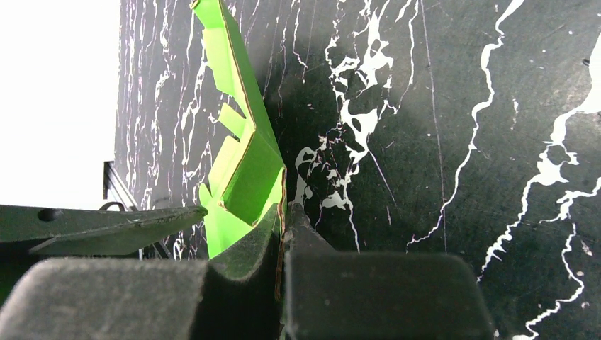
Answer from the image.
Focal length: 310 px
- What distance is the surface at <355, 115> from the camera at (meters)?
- 0.180 m.
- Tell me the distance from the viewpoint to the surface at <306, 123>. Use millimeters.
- 211 mm.
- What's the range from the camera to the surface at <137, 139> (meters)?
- 0.517 m.
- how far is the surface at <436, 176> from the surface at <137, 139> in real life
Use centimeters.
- 50.8 cm.
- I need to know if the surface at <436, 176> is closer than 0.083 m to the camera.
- No.
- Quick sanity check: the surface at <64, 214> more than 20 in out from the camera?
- No.
